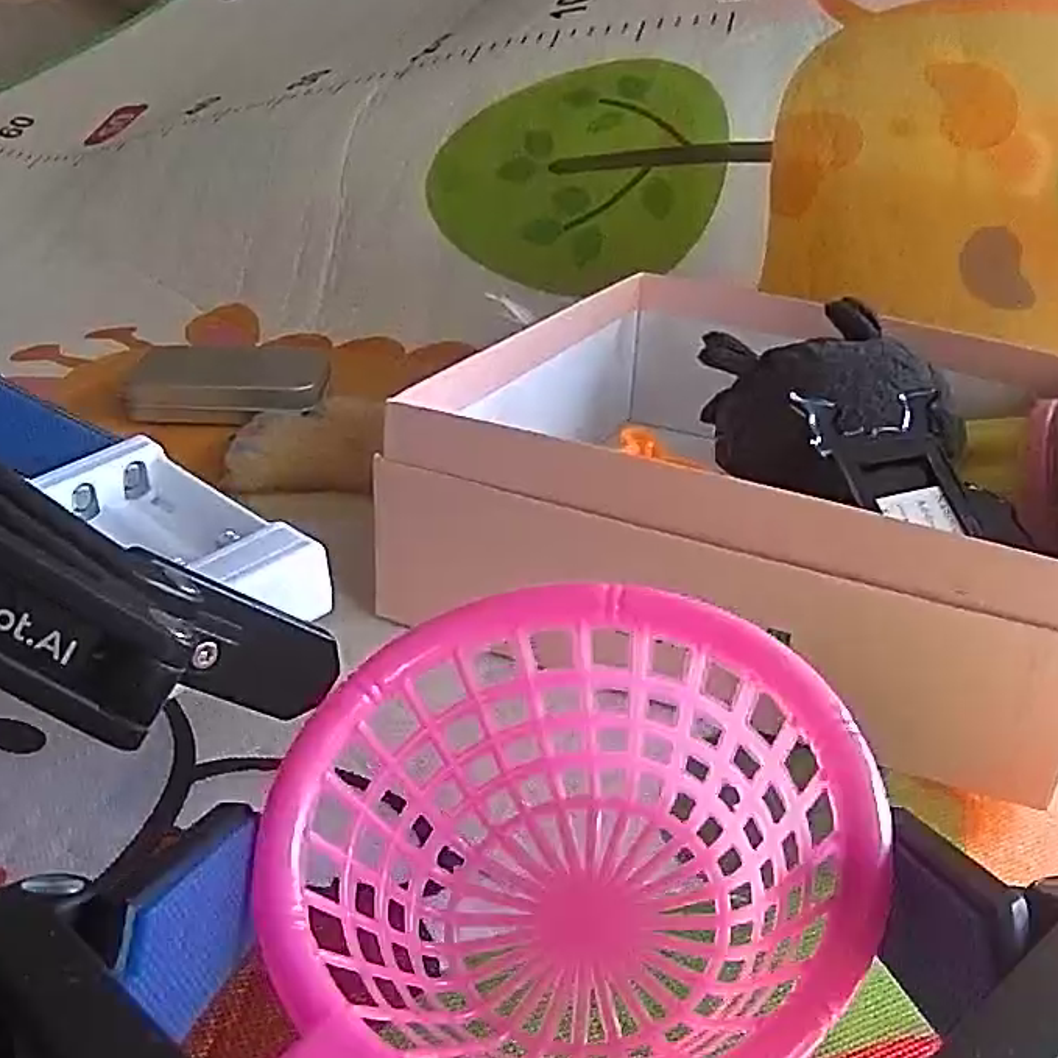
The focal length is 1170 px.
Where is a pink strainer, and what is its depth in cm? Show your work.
Location: (580, 853)
Opposite edges: (249, 886), (892, 848)
Span in the image = √((892 − 249)² + (886 − 848)²) = 644 px
Real span ≈ 7.3 cm
Depth = focal length × real span / span in the image = 1170 × 7.3 / 644 = 13.3 cm
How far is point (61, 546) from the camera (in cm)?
14.9
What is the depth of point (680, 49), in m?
0.568
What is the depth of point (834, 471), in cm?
32.2
